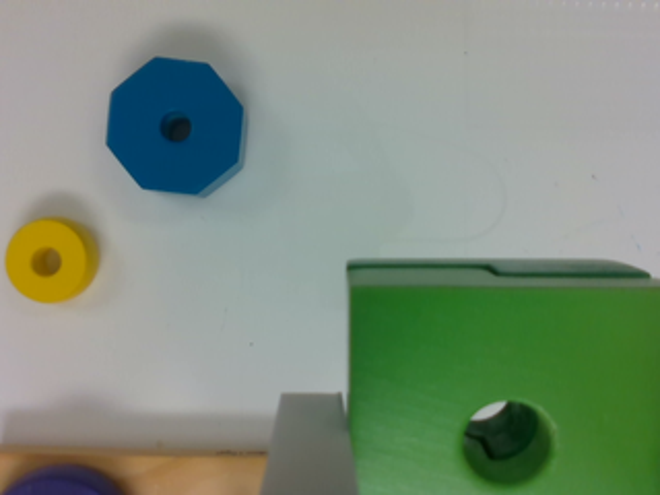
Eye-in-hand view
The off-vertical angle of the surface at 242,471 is 88 degrees.
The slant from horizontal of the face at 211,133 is 2 degrees.
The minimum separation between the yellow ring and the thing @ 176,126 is 43 mm.
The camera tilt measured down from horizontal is 88 degrees.
